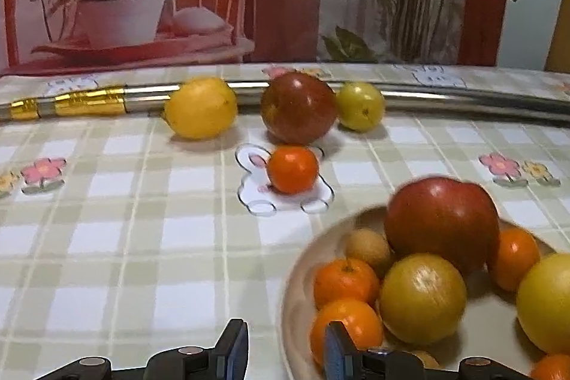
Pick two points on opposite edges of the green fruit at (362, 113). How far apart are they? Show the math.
Actual span ≈ 4.6 cm
Edges: (359, 82), (364, 132)
Span in the image = √((364 − 359)² + (132 − 82)²) = 50 px
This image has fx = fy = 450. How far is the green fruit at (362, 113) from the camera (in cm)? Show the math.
Distance from the camera = focal length × actual span ÷ span in the image = 450 × 4.6 ÷ 50 = 41.4 cm
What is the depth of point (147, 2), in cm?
63.5
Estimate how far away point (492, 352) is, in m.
0.221
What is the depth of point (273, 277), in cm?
26.8
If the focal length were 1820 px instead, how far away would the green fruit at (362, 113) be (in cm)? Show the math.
Distance from the camera = focal length × actual span ÷ span in the image = 1820 × 4.6 ÷ 50 = 167.4 cm
